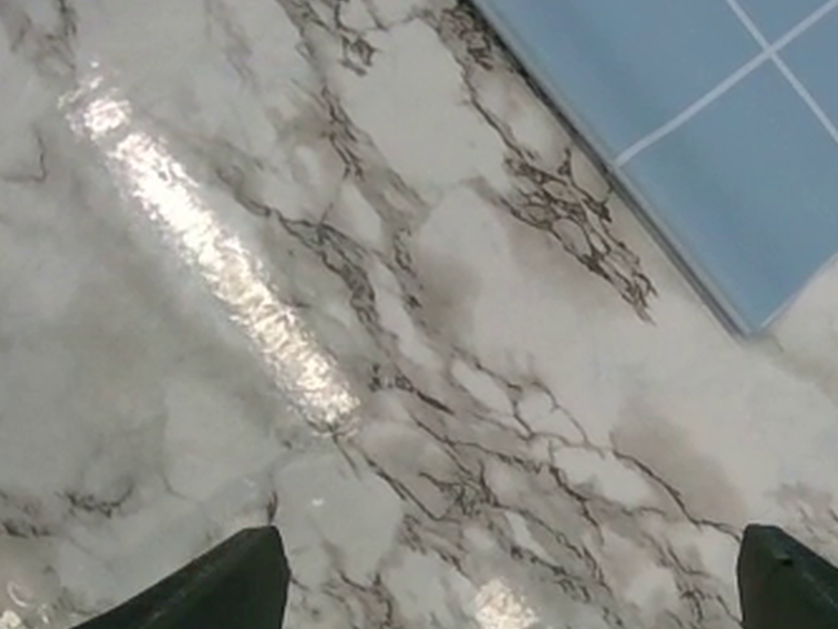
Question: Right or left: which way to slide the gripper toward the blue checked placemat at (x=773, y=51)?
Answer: Right.

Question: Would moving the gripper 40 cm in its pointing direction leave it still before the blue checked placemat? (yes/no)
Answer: No.

